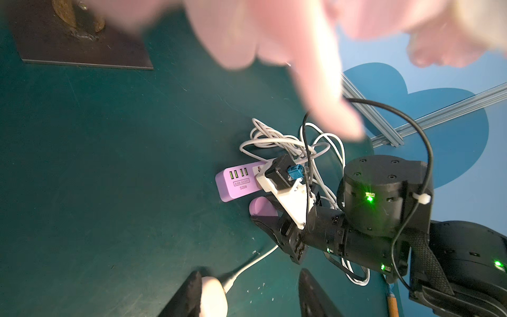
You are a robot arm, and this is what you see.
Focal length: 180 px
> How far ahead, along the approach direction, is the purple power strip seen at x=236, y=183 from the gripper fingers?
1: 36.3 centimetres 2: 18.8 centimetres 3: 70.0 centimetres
2
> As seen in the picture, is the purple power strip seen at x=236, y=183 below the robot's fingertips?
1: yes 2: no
2
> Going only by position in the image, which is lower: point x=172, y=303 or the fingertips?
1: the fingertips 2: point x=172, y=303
2
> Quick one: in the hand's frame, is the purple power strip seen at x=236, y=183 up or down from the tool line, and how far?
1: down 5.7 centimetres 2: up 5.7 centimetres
1
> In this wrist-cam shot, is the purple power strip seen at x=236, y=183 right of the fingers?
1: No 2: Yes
1
